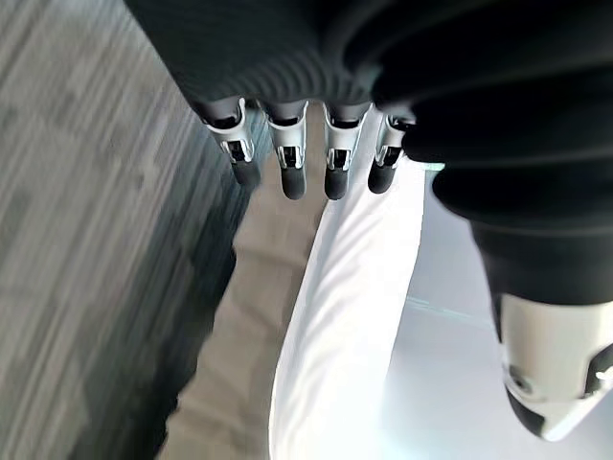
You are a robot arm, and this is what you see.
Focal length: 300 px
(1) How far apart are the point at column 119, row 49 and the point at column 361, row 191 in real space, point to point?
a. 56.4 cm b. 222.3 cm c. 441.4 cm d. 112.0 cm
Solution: a
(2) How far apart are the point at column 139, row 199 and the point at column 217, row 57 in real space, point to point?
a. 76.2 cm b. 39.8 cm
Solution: a
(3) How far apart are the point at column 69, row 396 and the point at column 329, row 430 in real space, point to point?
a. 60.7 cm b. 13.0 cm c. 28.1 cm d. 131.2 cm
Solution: a
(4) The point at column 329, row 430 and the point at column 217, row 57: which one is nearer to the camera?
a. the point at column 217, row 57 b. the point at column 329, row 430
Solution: a
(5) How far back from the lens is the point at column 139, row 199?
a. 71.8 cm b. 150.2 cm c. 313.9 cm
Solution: a
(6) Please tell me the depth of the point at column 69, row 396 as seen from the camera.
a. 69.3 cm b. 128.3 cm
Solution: a
